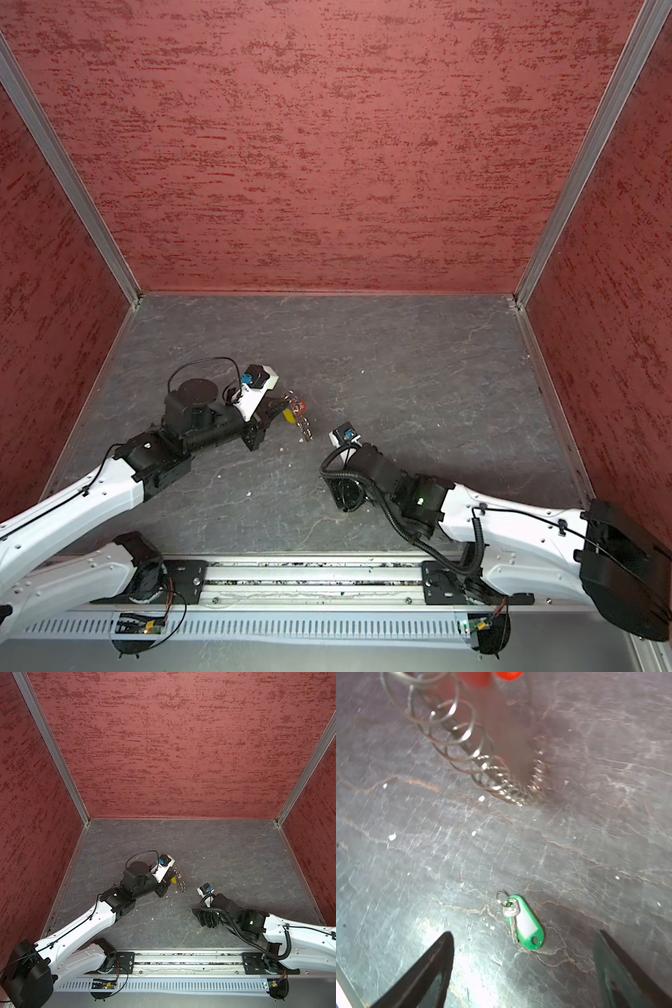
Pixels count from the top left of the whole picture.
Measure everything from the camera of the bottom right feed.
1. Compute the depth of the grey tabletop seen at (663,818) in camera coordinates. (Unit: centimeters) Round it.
19 cm
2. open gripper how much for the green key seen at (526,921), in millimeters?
25 mm
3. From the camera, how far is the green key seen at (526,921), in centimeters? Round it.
17 cm
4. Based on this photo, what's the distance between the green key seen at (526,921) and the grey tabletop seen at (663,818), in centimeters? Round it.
17 cm
